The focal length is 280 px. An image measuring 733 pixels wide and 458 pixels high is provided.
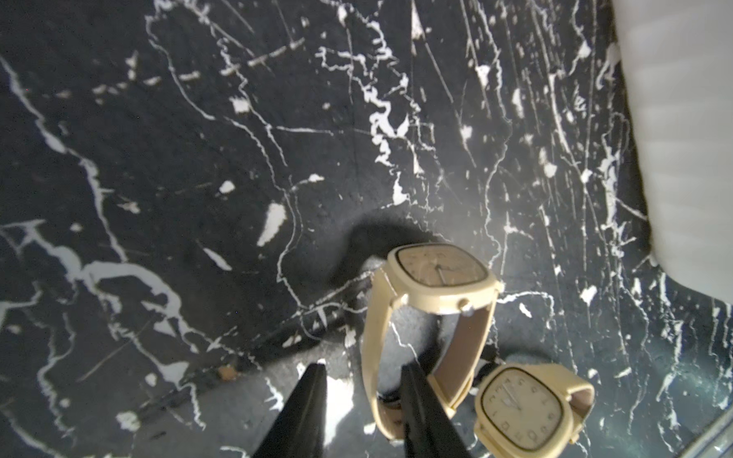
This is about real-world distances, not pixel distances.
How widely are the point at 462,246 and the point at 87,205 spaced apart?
128 millimetres

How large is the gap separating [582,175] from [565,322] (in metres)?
0.073

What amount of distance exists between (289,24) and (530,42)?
0.305ft

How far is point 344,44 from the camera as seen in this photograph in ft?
0.292

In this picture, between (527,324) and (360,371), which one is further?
(527,324)

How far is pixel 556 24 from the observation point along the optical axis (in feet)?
0.361

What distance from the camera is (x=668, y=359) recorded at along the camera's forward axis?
18.8 centimetres

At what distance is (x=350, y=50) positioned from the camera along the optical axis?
9.0cm

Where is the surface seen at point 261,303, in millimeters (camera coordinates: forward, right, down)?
(98, -37, 25)

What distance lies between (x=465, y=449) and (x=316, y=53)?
0.108 metres

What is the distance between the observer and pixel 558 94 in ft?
0.385

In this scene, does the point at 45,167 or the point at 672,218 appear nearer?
the point at 45,167

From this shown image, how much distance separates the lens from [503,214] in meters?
0.122

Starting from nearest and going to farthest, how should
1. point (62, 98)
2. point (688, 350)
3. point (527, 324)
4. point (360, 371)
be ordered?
1. point (62, 98)
2. point (360, 371)
3. point (527, 324)
4. point (688, 350)

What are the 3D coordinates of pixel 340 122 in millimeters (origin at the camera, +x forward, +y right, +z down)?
(94, -9, -34)

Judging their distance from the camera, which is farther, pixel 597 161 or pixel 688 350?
pixel 688 350

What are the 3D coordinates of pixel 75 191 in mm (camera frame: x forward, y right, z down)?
(77, -81, -10)

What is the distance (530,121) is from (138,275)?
15.4 centimetres

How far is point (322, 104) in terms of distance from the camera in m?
0.091

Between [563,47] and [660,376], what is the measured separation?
0.215 m

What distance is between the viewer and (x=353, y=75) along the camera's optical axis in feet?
0.301

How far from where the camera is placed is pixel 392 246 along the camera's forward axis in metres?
0.109

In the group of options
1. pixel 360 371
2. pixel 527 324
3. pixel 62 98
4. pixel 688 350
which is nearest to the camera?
pixel 62 98
